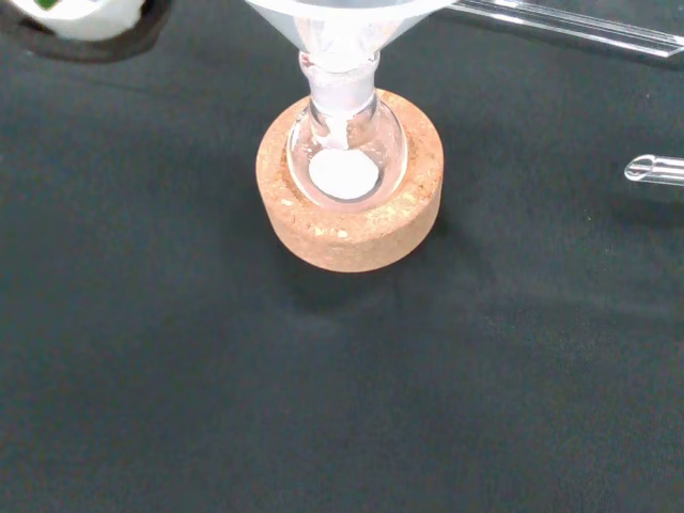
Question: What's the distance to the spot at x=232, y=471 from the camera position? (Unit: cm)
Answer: Approximately 24.7 cm.

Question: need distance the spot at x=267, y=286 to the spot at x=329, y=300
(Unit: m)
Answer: Approximately 0.028 m.

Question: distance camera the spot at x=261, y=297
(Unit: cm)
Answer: Approximately 27.9 cm.

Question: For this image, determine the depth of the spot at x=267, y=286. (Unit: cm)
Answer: Approximately 28.1 cm.

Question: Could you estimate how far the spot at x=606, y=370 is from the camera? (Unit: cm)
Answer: Approximately 25.7 cm.

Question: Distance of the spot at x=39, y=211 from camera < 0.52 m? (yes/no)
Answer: Yes.

